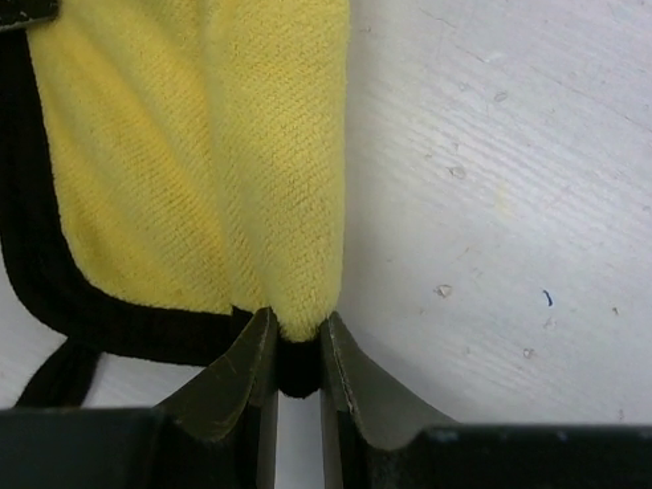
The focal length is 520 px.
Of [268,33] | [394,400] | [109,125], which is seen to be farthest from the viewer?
[109,125]

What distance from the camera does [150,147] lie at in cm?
15.1

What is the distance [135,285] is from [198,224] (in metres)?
0.031

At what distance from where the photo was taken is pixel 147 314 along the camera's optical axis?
16.1 cm

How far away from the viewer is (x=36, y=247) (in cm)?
16.4

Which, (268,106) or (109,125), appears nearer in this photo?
(268,106)

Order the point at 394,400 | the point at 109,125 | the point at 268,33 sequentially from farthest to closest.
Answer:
the point at 109,125
the point at 268,33
the point at 394,400

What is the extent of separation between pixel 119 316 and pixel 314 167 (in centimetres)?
8.1

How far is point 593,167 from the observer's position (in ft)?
0.508

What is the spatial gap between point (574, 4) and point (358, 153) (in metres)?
0.074

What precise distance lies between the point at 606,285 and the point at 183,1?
0.145 metres

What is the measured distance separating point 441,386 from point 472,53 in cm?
10.1

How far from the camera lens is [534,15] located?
154 mm

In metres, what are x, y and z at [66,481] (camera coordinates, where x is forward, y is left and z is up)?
(0.030, 0.016, -0.014)

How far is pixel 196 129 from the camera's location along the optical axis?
0.146 m

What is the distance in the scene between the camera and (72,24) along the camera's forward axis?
0.154m

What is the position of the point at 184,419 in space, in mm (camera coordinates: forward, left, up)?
(73, 20, -25)

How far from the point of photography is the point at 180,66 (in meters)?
0.146

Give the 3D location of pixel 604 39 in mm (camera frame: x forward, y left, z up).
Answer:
(153, -80, 59)

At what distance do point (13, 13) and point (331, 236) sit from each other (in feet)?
0.356

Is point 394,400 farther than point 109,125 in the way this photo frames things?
No

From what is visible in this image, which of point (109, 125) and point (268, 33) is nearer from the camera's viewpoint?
point (268, 33)

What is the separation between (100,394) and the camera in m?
0.173
